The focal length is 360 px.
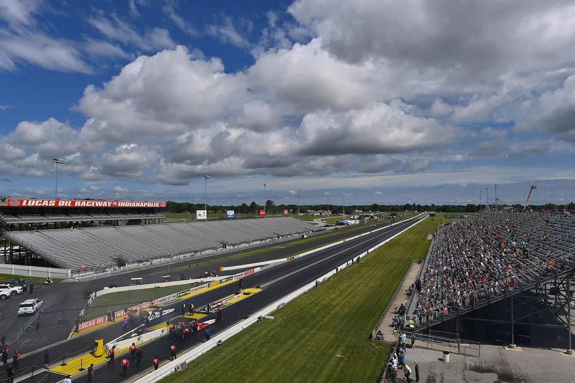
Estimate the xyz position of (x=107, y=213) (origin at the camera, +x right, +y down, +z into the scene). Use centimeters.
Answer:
(-3441, 429, 6906)

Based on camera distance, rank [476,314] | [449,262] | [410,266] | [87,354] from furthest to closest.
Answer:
[410,266], [449,262], [476,314], [87,354]

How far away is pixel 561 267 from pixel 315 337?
16.1 m

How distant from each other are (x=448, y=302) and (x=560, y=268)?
7333 mm

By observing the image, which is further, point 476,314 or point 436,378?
point 476,314

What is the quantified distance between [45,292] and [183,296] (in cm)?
1401

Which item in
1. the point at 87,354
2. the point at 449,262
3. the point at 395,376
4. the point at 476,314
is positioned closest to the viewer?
the point at 395,376

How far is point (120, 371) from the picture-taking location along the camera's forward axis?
20.2 meters

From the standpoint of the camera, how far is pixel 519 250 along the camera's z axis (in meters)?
30.7

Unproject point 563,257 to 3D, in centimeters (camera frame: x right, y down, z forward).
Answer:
(1655, 393, 2167)

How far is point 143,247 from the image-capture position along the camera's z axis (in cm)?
5966

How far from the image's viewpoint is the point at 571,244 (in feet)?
80.1

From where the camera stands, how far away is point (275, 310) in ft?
104

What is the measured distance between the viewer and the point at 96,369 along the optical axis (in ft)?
67.7

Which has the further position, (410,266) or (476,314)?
(410,266)

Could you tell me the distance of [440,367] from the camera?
66.5ft

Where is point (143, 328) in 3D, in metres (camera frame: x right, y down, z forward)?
(-10.66, 10.21, 26.88)

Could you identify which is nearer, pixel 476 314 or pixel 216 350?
pixel 216 350

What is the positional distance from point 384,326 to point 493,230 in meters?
28.5

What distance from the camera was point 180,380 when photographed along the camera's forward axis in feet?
63.2

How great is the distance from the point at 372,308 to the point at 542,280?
1424 cm

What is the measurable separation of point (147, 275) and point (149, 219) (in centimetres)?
3465

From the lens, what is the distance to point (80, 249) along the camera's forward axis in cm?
5088
